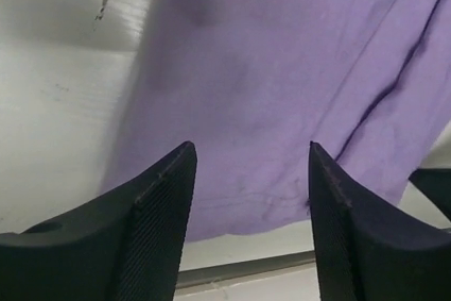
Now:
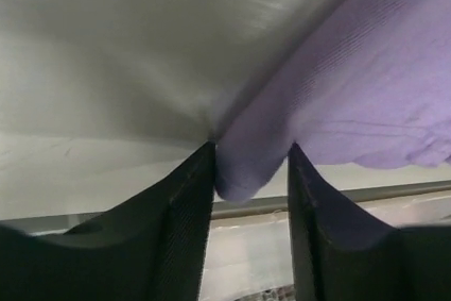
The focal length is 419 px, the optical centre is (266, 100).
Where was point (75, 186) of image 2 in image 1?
hidden
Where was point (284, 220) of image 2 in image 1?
[226, 287]
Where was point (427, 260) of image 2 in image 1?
on the gripper
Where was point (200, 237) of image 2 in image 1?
on the gripper
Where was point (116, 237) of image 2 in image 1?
on the gripper
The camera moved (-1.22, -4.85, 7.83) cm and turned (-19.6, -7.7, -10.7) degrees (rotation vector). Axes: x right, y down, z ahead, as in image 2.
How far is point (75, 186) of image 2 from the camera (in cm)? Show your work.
Same point in image 1: hidden, so can't triangulate
Depth by eye ≈ 15.1 cm
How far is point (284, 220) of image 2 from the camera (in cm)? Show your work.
Same point in image 1: (226, 287)
Lens distortion: small
With the camera's turn undone = (226, 287) rotated by (19.6, 7.7, 10.7) degrees = (265, 128)
Parallax in y = 128 - 220 = -92 px
Pixels from centre = 128 - 100 = 28 px
Depth = (focal length · move down - pixels from centre · move ahead) / parallax = (419 · (-4.85) - 28 · 7.83) / (-92) = (-2032.15 - 219.24) / (-92) = -2251.39 / (-92) = 24.5 cm
